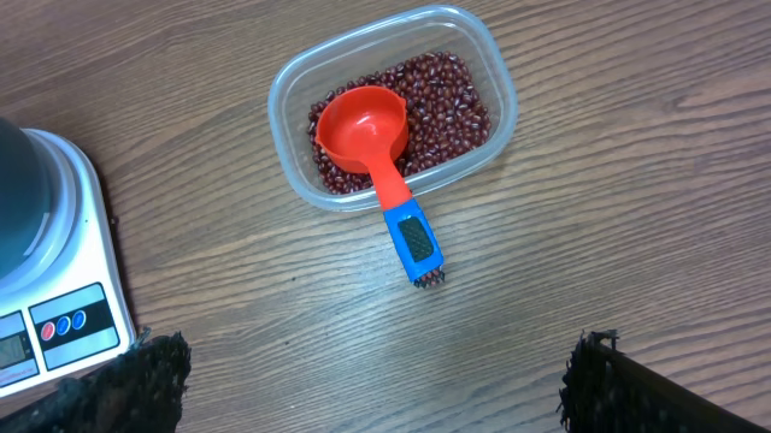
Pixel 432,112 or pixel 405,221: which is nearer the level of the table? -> Pixel 432,112.
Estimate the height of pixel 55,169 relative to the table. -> 4.2 cm.
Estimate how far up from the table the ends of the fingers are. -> 21.6 cm.
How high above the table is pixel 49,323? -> 2.0 cm.
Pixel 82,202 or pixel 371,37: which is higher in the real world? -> Pixel 371,37.
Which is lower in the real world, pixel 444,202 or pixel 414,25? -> Pixel 444,202.
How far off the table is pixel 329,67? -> 5.9 cm.
